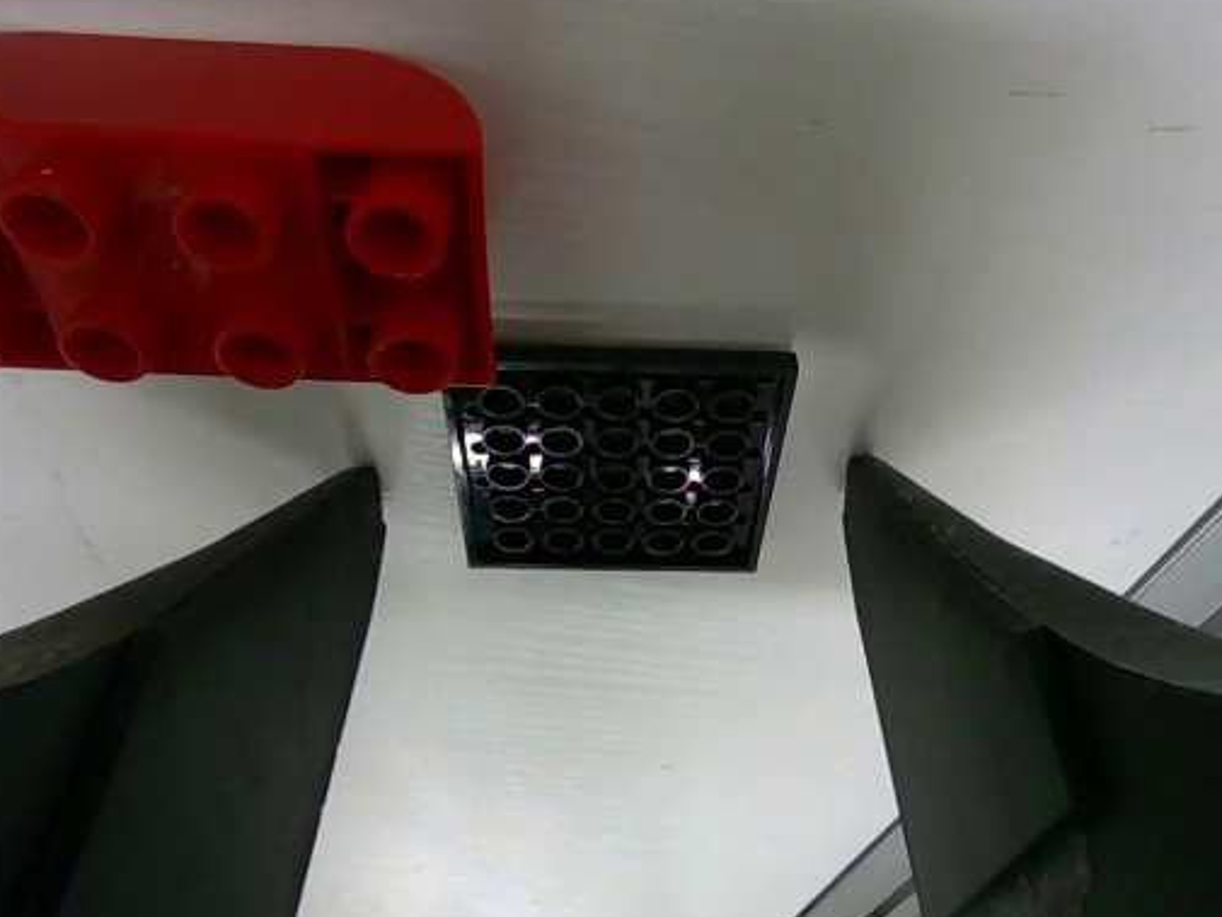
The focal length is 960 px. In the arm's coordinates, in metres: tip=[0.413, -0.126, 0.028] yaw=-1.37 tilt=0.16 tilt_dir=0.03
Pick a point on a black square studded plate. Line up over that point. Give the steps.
Black square studded plate: at (606, 458)
Going straight down, the gripper lands at: (612, 481)
Error right in the picture ≈ -0.001 m
Error up in the picture ≈ 0.006 m
Picture right, in the arm's axes = (cos(yaw), sin(yaw)) = (cos(-1.37), sin(-1.37)) = (0.199, -0.980)
Picture up, in the arm's axes = (-sin(yaw), cos(yaw)) = (0.980, 0.199)
Move = error right * picture right + error up * picture up = -0.001 * (0.199, -0.980) + 0.006 * (0.980, 0.199) = (0.006, 0.002) m
Target = tip + move = (0.413, -0.126) + (0.006, 0.002) = (0.419, -0.124) m
Length of the move = sqrt(0.006^2 + 0.002^2) = 0.006 m
Lined up already (within 0.02 m)? 0.006 < 0.02, so yes
